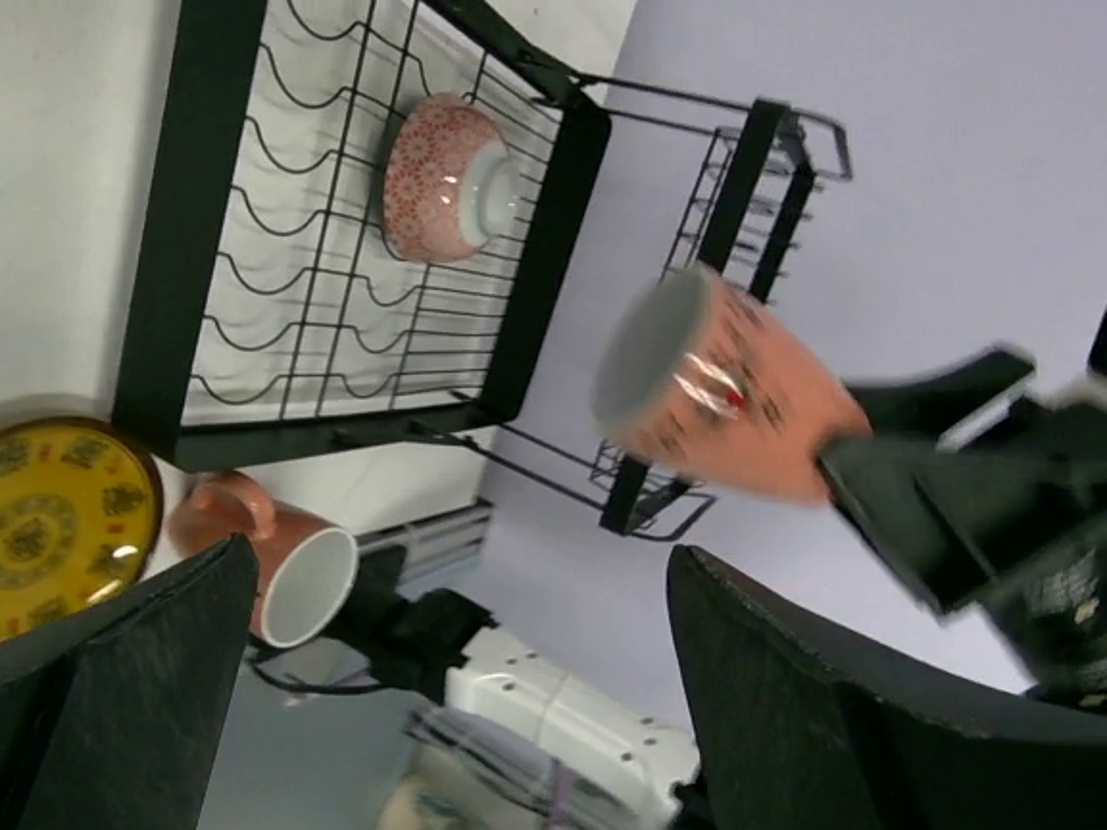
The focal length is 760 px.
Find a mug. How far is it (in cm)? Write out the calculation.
Pixel: (310, 581)
Edge pixels: (201, 482), (333, 614)
Size in pixels = √((333 − 201)² + (614 − 482)²) = 187 px
Actual size ≈ 12.1 cm
Depth = focal length × actual size ÷ size in pixels = 760 × 12.1 ÷ 187 = 49.2 cm
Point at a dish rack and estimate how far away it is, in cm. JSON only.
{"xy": [285, 341], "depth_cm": 47.8}
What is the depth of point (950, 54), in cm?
67.6
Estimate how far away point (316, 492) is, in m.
0.608
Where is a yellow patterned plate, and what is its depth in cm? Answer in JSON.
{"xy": [33, 527], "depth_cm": 39.3}
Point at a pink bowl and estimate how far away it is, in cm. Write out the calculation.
Pixel: (450, 173)
Edge pixels: (447, 259), (457, 96)
Size in pixels = √((457 − 447)² + (259 − 96)²) = 163 px
Actual size ≈ 10.6 cm
Depth = focal length × actual size ÷ size in pixels = 760 × 10.6 ÷ 163 = 49.4 cm
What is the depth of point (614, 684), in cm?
89.0
